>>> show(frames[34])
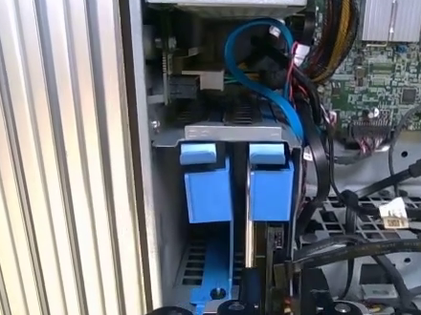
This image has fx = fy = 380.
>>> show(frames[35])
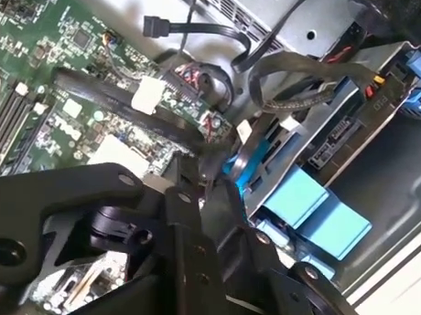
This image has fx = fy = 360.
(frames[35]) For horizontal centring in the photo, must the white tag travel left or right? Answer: right
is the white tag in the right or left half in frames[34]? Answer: right
